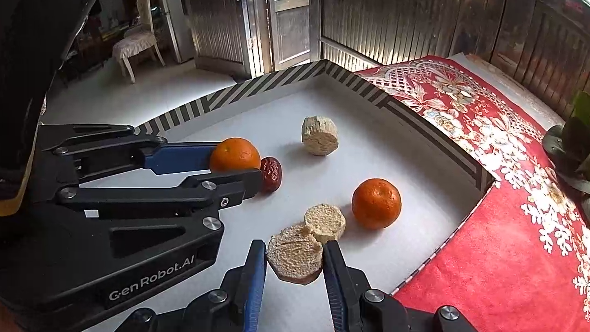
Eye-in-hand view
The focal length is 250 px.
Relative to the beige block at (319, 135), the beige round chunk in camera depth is closer.
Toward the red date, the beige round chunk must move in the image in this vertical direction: up.
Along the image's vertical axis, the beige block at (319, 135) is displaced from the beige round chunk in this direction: up.
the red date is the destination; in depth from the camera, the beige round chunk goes farther
